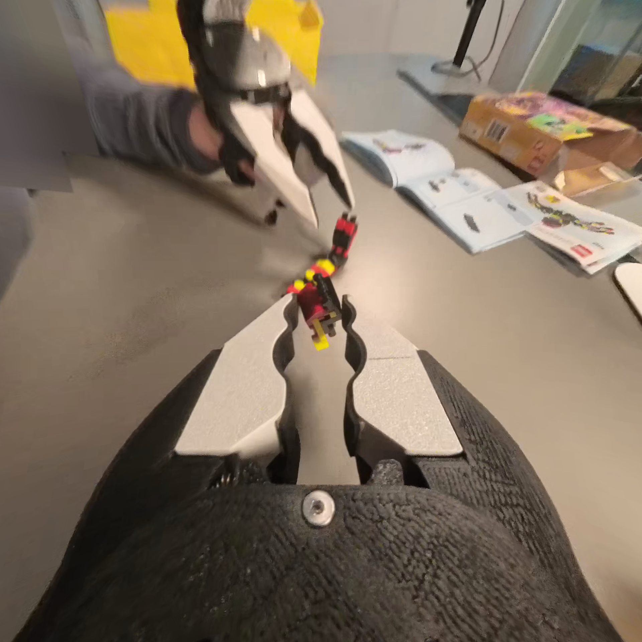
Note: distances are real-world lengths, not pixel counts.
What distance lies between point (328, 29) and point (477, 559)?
322.4 cm

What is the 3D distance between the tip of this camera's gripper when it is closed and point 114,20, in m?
0.497

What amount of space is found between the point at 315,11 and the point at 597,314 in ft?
1.856

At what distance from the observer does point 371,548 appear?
45 millimetres

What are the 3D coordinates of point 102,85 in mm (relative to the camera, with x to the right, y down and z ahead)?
(-230, -247, 283)

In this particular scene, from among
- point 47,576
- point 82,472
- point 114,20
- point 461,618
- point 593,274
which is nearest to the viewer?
point 461,618

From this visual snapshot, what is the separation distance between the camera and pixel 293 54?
0.392 metres

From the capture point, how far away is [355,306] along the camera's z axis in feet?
0.398

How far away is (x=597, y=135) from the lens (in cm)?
33.7

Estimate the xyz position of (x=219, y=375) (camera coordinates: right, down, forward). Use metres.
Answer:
(-0.032, 0.017, 0.085)

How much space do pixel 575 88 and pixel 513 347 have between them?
155.00 inches

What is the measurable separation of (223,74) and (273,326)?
21.0 centimetres

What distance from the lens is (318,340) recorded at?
15.8 cm

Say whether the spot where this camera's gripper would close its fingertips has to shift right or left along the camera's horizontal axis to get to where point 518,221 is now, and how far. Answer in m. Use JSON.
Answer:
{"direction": "right", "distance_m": 0.218}

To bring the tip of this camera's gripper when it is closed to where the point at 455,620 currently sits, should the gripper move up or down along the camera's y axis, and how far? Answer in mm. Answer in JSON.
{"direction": "down", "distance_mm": 56}

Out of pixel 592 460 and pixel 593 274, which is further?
pixel 593 274

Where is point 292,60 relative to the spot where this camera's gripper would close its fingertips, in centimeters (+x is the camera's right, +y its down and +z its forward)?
(-4.1, -37.2, 24.5)

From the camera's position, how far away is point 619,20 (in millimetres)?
2368

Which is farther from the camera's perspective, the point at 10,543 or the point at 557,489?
the point at 557,489

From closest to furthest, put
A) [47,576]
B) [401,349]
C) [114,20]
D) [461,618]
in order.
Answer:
[461,618] → [401,349] → [47,576] → [114,20]

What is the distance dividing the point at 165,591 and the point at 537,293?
12.02 inches

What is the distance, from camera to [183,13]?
199 mm

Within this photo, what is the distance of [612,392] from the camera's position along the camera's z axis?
19.2 centimetres

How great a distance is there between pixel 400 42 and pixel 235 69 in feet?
10.558

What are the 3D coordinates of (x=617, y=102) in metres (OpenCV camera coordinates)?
(2.836, -2.088, 2.577)

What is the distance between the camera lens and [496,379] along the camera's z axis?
19.3 centimetres

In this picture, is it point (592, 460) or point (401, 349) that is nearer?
point (401, 349)
